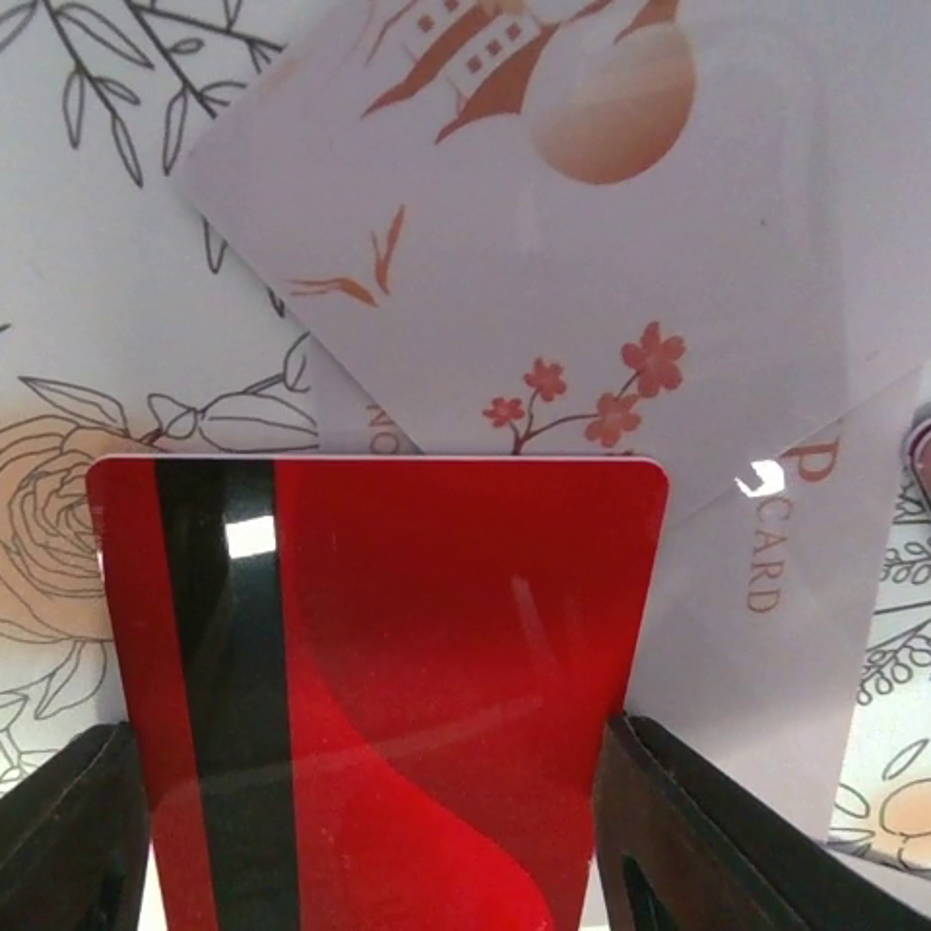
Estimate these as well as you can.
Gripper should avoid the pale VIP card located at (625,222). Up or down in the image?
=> down
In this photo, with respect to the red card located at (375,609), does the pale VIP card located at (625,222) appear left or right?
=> right
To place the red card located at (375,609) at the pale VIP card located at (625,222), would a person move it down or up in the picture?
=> up
